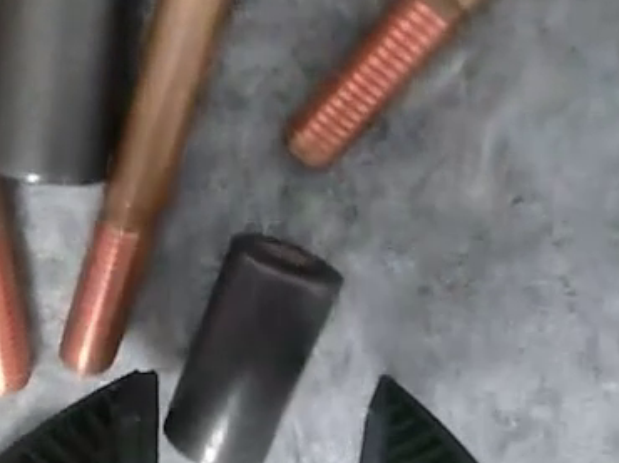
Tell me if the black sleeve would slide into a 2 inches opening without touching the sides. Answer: Yes.
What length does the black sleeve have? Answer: About 1.5 inches.
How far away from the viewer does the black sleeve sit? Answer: About 4.3 inches.
